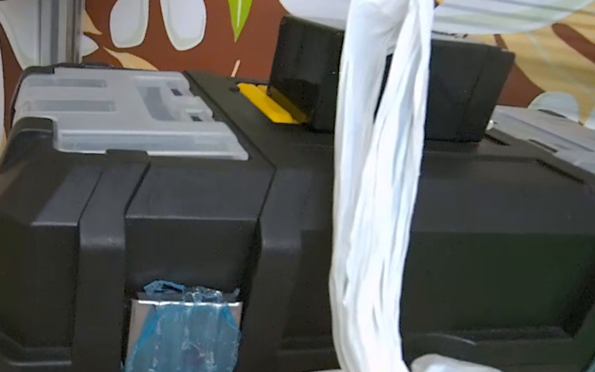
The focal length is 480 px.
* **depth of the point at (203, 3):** 48.1 cm.
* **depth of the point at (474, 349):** 26.7 cm.
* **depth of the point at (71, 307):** 16.3 cm.
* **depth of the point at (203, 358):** 18.7 cm.
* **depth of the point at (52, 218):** 15.2 cm.
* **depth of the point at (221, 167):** 19.6 cm.
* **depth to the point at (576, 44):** 48.6 cm.
